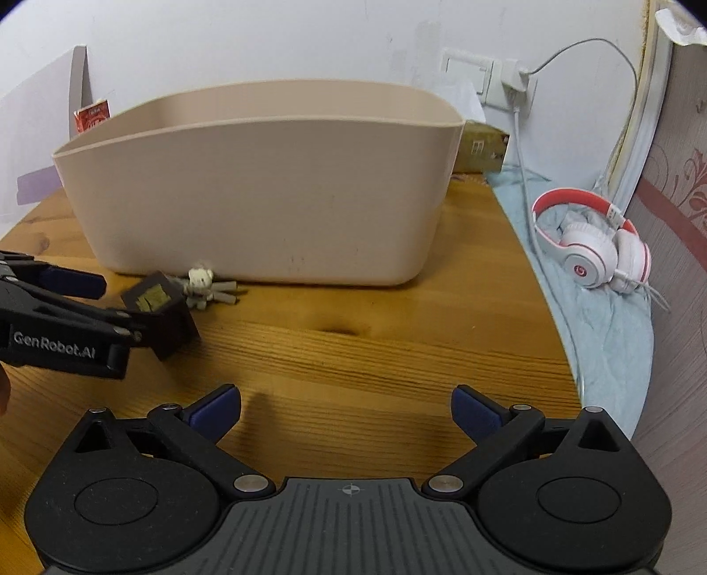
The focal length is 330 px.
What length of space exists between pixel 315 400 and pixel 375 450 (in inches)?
1.60

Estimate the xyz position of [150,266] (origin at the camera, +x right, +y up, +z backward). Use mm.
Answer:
(-147, 32, -205)

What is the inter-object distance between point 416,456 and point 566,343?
0.287 m

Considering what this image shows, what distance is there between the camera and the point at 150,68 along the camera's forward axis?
0.445m

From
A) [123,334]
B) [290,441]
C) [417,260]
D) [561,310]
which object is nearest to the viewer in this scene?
[123,334]

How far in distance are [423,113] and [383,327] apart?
0.666ft

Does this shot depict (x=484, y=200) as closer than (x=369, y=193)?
No

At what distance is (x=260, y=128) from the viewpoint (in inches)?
5.18

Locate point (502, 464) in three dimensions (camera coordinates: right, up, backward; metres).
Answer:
(0.035, -0.036, -0.065)

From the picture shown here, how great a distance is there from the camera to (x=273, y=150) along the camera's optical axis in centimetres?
14.2

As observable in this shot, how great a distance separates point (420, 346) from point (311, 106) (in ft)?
0.864

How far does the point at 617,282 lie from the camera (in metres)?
0.333

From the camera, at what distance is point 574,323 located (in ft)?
1.135

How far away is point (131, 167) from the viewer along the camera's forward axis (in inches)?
5.55

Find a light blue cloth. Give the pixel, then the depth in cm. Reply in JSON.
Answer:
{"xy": [596, 335], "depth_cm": 34.3}

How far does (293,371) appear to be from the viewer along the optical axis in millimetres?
179

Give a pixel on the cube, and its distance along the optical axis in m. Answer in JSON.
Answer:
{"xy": [161, 312], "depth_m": 0.159}

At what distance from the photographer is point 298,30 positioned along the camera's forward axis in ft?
1.332

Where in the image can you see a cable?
(516, 128)

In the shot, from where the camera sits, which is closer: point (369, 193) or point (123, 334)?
point (123, 334)
